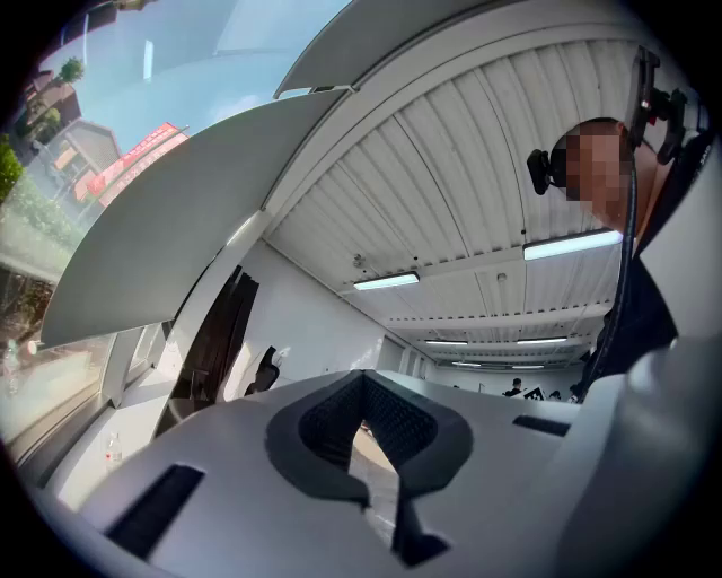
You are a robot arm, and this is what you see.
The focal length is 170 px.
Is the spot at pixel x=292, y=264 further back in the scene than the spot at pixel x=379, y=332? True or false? False.
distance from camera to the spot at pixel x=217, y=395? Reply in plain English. Roughly 1.10m from the viewpoint.
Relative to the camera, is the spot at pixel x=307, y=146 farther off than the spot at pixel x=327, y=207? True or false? False.
